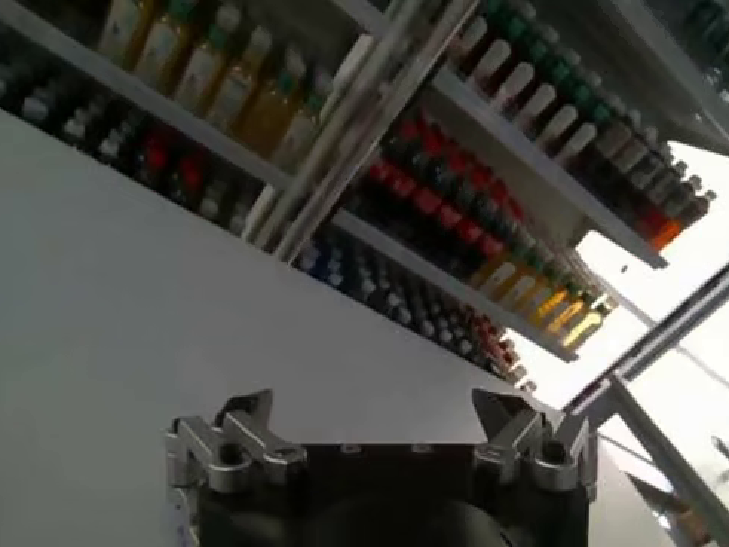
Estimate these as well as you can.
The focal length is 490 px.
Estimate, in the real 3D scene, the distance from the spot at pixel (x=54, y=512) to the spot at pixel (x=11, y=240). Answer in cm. about 19.1 cm
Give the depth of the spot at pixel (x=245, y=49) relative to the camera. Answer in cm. about 91.7 cm
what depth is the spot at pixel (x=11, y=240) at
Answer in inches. about 12.5 in
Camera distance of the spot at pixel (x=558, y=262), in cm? about 130.2 cm
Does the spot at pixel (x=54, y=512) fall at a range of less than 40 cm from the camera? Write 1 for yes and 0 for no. 1
